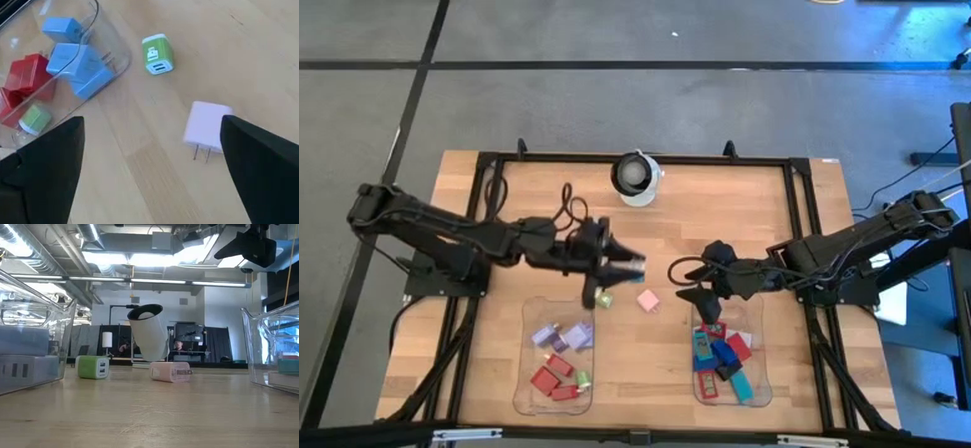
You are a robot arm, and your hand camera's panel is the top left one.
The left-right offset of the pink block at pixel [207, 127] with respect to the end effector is 3 in to the right.
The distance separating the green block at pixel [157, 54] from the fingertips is 10 in.
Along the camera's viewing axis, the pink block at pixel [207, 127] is 11 in out.
